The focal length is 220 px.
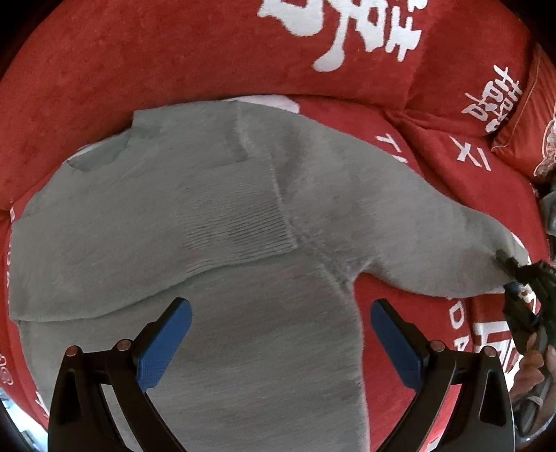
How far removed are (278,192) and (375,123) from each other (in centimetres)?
18.2

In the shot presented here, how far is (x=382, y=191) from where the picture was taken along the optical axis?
0.183 meters

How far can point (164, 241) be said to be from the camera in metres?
0.155

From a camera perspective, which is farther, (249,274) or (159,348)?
(249,274)

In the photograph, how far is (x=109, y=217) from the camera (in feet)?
0.523

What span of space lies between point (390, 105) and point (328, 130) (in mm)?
129

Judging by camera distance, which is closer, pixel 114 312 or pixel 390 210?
pixel 114 312

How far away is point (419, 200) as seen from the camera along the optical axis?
194 mm

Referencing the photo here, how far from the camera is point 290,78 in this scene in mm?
182

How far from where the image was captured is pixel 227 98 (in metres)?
0.202

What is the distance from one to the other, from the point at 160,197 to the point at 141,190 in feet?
0.086

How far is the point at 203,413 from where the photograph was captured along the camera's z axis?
0.110 meters

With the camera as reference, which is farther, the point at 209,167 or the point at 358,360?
the point at 209,167

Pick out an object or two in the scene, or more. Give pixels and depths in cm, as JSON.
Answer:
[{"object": "red blanket", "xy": [435, 167], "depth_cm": 23.3}, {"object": "grey sweater", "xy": [243, 243], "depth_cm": 15.6}]

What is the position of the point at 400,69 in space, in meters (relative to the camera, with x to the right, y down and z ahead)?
(0.144, -0.187, 0.173)

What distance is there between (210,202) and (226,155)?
48 mm

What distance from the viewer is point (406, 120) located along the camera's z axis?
24.5 centimetres

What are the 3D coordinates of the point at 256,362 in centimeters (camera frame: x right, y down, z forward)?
(-1.5, 9.4, 12.7)
